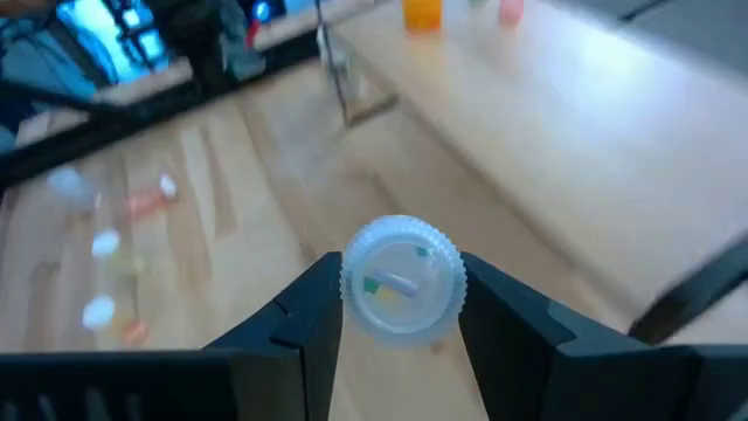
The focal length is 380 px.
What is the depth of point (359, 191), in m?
0.458
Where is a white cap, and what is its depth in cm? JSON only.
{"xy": [99, 309], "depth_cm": 34.8}
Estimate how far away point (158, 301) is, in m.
0.409
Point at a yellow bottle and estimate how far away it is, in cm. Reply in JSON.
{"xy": [418, 16], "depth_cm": 36.6}
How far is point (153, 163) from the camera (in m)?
0.553
